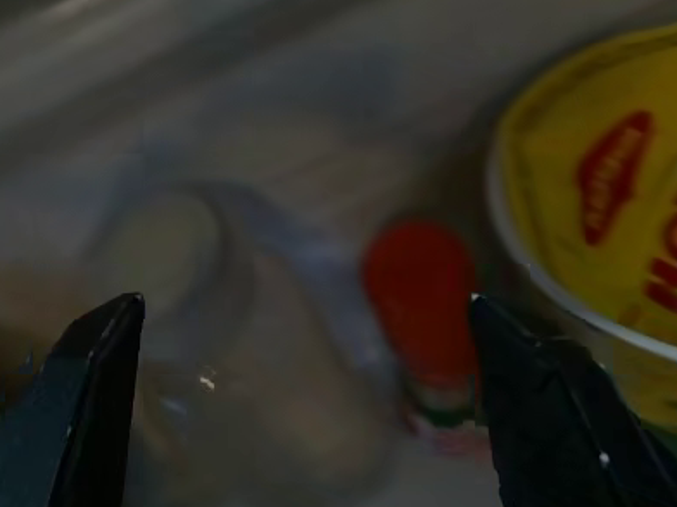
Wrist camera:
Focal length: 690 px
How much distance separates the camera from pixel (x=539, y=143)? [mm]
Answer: 169 mm
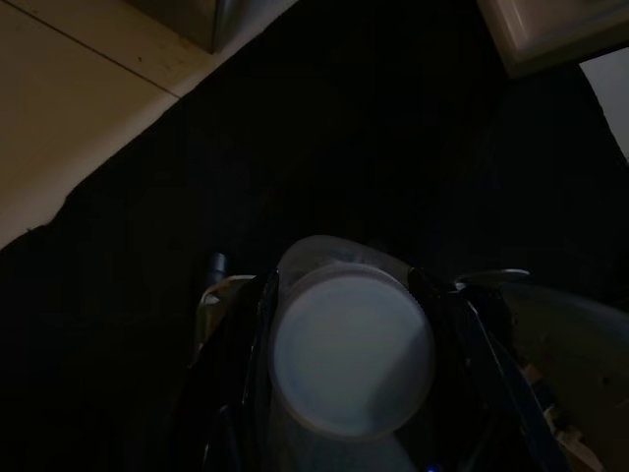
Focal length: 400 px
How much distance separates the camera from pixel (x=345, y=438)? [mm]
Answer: 81 mm
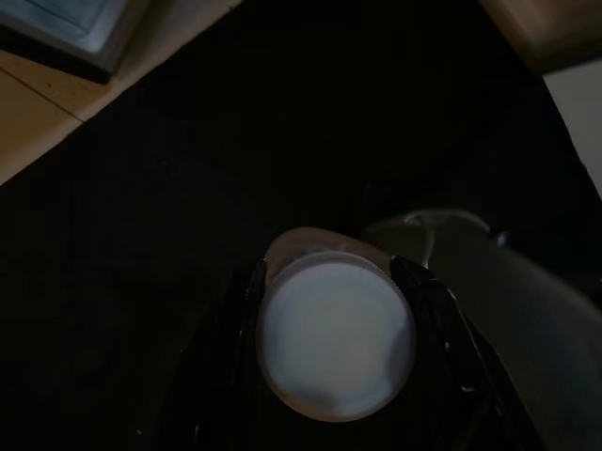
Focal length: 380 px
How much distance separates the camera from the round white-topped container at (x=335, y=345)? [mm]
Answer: 85 mm
